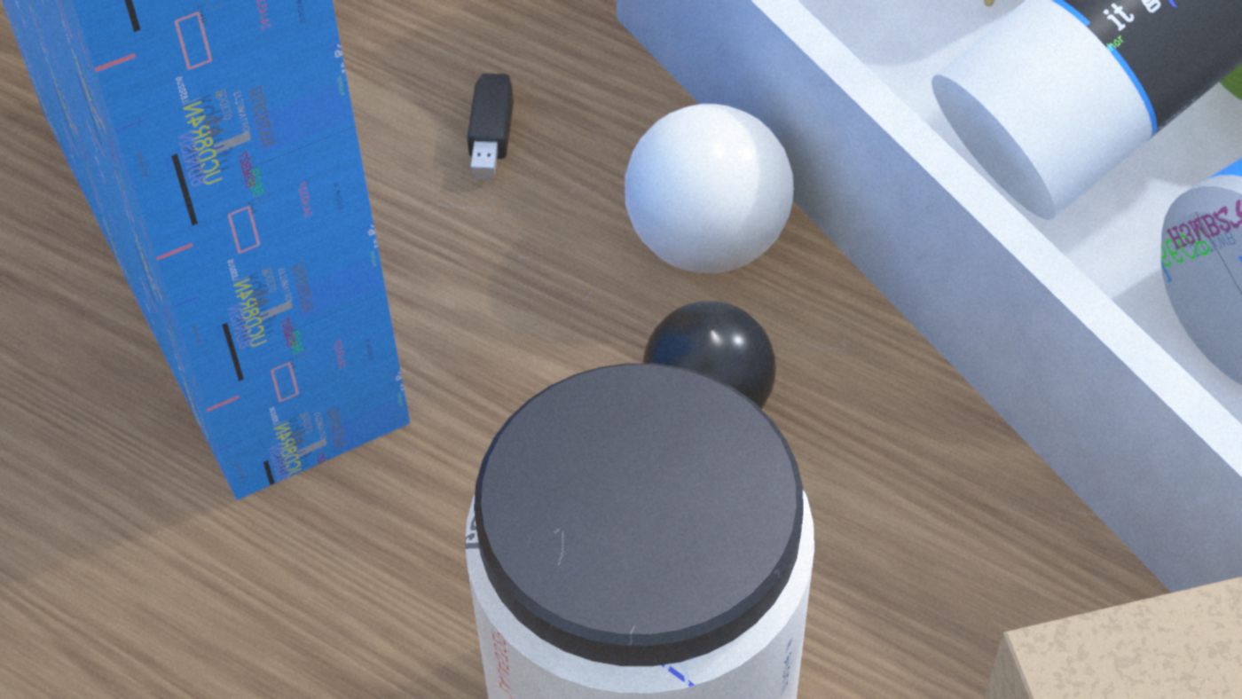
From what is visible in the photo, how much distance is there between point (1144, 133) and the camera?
643 millimetres

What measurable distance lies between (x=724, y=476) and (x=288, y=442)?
0.614ft

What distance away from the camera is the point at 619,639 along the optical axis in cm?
48.0

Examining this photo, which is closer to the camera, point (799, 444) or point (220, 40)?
point (220, 40)

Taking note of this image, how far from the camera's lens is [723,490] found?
50.3 centimetres

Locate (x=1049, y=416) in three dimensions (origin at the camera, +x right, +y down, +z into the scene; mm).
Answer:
(134, 21, 637)

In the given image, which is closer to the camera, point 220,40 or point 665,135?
point 220,40

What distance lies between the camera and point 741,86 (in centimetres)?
70.9

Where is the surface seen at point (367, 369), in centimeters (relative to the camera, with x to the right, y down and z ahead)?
(-7.9, 0.6, 63.2)

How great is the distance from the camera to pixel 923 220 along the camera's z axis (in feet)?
2.113

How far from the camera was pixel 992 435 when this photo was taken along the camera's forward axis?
0.660 m

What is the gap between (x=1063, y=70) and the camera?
62.7cm

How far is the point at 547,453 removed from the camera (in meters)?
0.510

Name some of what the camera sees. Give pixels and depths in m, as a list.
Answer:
- ball (709, 188): 0.657 m
- plug (490, 123): 0.726 m

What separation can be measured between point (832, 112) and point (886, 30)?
0.113m

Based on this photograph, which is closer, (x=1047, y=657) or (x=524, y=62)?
(x=1047, y=657)

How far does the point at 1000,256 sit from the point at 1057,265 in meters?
0.018

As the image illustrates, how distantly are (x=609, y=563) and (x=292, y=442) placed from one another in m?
0.181
